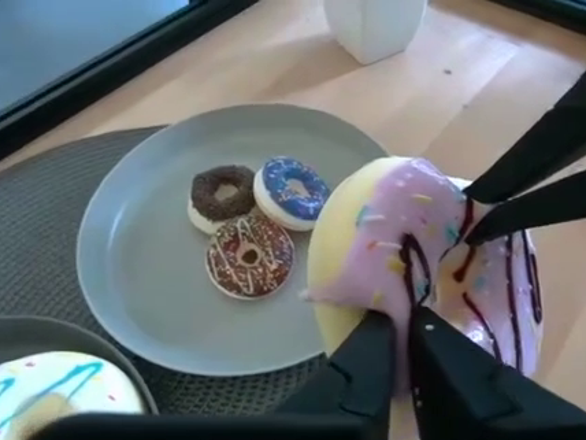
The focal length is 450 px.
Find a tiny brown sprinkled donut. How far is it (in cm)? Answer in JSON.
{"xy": [251, 252], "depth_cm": 24.7}
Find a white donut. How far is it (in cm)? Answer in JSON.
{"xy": [47, 385], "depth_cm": 19.3}
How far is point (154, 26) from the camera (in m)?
0.393
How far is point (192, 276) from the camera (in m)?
0.261
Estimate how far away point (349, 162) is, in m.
0.306
